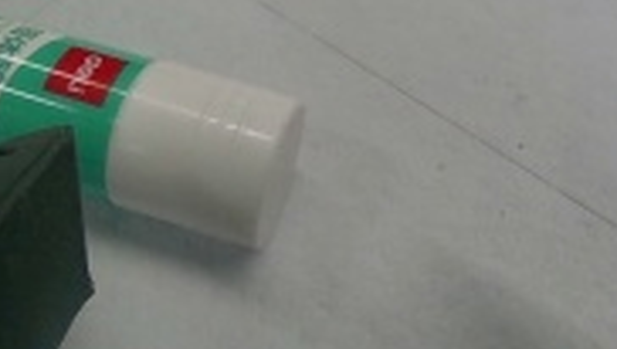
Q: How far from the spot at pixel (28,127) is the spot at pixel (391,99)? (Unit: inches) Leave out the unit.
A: 3
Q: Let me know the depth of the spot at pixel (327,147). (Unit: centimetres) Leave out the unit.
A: 14
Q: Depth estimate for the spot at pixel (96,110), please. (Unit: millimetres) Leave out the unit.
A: 116
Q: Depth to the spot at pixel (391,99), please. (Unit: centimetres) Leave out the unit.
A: 15
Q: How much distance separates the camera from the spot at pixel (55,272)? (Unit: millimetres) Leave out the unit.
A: 87
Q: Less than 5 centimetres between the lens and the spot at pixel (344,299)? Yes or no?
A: No
